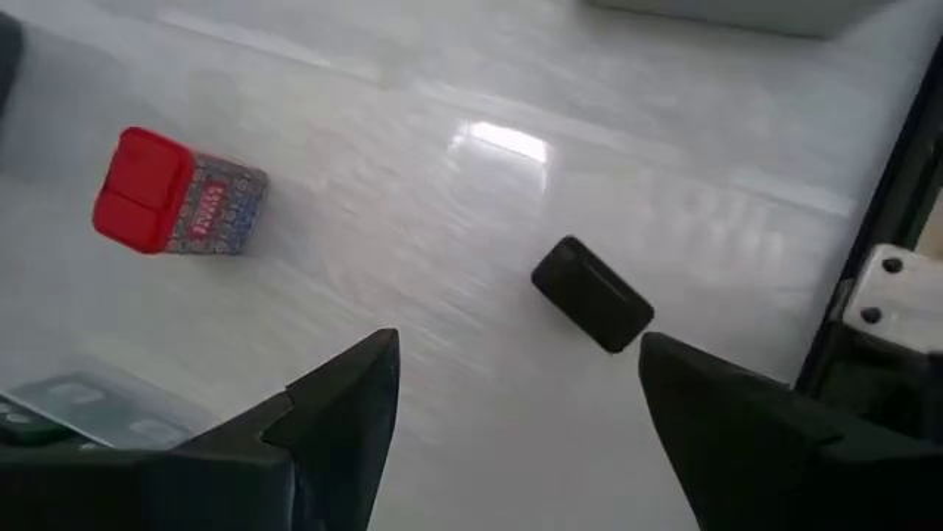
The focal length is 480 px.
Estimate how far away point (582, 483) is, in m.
0.312
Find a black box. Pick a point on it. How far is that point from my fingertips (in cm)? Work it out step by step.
Where the fingertips would meet: pixel (526, 349), depth ~ 10.9 cm
Black box: pixel (591, 294), depth ~ 23.0 cm
Forward = object depth - fingertip depth = 23.0 - 10.9 = 12.1 cm
Right of the fingertips ~ 4.3 cm
Down from the fingertips ~ -0.6 cm
Distance = sqrt(forward**2 + right**2 + down**2) = sqrt(12.1**2 + 4.3**2 + (-0.6)**2) = 12.9 cm
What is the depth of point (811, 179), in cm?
29.0
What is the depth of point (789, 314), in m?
0.292
